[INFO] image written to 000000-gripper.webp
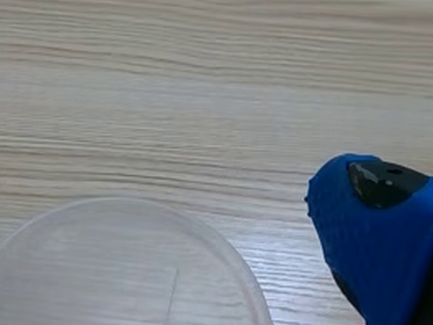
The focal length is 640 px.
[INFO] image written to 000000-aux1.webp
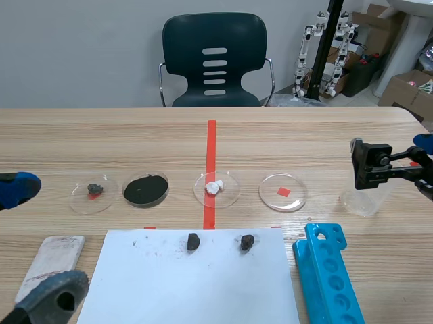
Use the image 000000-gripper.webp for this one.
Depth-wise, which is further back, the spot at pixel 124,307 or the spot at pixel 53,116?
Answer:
spot at pixel 53,116
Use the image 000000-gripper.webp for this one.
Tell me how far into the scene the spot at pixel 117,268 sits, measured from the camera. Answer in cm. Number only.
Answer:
26.5
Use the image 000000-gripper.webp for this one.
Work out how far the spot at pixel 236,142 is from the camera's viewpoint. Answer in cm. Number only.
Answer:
31.7
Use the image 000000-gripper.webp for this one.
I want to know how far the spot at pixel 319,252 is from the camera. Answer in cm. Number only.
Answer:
28.8
